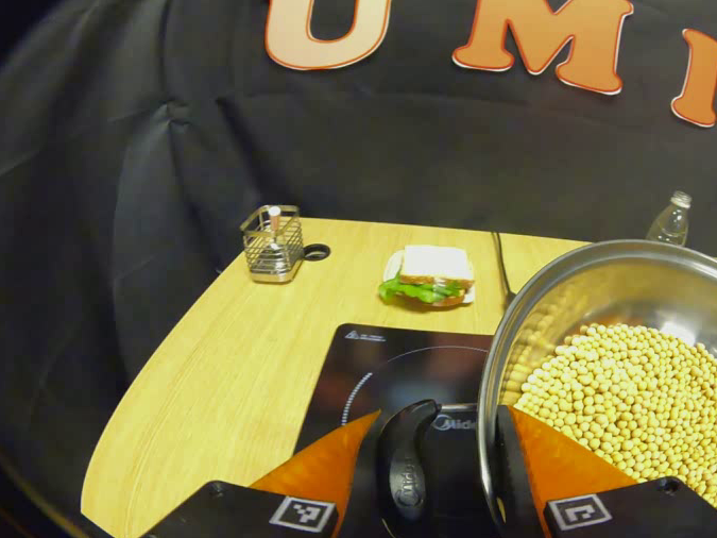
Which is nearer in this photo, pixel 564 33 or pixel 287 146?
pixel 564 33

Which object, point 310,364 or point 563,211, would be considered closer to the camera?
point 310,364

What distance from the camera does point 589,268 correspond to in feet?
0.58

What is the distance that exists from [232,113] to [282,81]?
0.15 m

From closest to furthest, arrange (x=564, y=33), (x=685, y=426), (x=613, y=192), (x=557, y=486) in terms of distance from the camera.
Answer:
(x=557, y=486)
(x=685, y=426)
(x=564, y=33)
(x=613, y=192)

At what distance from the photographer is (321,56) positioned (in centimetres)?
54.3

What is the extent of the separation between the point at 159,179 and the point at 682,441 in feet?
3.12

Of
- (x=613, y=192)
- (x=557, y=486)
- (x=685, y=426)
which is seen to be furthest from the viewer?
(x=613, y=192)

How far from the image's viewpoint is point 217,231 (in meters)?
0.81

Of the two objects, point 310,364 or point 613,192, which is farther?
point 613,192

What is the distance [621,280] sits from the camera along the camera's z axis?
0.619 feet

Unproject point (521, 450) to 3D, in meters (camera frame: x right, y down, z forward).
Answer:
(0.050, 0.069, 0.088)

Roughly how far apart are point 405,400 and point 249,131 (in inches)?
26.73

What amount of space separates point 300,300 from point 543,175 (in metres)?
0.54

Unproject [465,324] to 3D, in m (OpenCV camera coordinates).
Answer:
(0.145, 0.088, 0.445)

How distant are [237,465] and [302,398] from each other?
11.5 cm

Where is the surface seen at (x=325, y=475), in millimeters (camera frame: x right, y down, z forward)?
(-15, 72, 88)

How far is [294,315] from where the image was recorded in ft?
1.58

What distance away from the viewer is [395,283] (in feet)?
1.61

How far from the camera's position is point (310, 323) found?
46.5 centimetres

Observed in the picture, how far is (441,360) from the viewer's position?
33.4cm

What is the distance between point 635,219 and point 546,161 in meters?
0.29

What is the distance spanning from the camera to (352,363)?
1.123 ft
